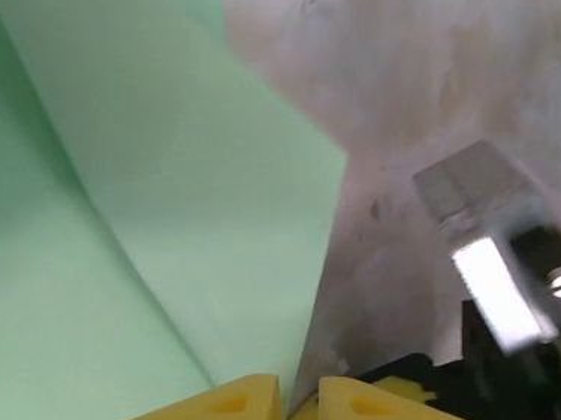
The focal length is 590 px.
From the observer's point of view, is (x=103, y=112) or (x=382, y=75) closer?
(x=103, y=112)

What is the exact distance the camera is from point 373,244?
207 mm

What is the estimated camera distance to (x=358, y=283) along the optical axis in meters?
0.20

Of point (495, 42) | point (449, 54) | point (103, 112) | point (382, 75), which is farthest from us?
point (495, 42)

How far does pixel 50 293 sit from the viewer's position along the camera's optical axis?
134 millimetres

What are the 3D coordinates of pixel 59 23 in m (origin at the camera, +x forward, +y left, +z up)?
(0.125, 0.047, 0.040)

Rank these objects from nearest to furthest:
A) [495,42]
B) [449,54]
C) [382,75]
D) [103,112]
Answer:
1. [103,112]
2. [382,75]
3. [449,54]
4. [495,42]

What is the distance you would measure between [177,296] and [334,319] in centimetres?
6.4

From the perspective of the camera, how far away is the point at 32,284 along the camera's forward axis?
0.13m

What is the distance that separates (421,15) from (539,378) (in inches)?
5.01

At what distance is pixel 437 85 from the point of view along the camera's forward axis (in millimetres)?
220

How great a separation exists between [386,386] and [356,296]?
4.5cm

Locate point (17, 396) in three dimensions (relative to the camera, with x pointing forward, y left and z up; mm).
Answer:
(132, 58, -41)

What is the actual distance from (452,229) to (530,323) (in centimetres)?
2.7

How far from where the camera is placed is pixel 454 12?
0.22 meters

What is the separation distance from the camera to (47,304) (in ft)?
0.44

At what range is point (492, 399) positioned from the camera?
149 mm

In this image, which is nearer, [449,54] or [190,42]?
[190,42]

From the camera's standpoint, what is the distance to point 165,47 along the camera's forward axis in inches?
5.47

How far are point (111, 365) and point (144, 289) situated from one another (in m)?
0.02

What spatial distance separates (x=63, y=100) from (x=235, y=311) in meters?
0.07

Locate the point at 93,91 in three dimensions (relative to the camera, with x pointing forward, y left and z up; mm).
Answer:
(132, 42, 26)
